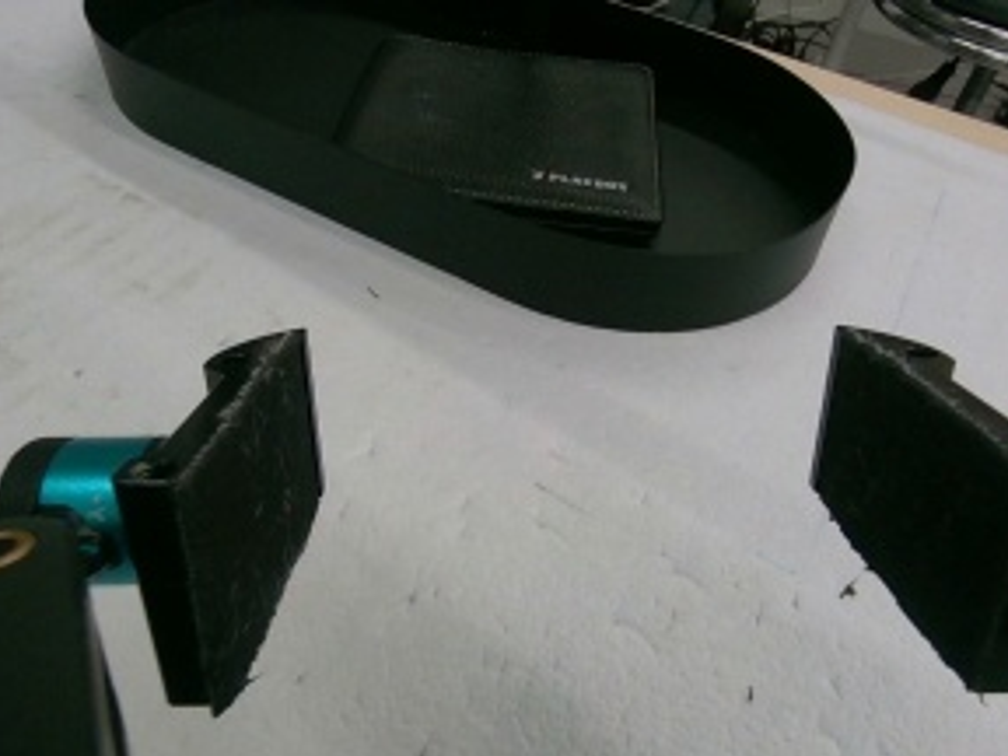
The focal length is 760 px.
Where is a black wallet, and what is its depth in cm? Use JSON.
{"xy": [519, 127], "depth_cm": 26.9}
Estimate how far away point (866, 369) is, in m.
0.098
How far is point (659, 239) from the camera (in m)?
0.262
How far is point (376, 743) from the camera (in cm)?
14.6
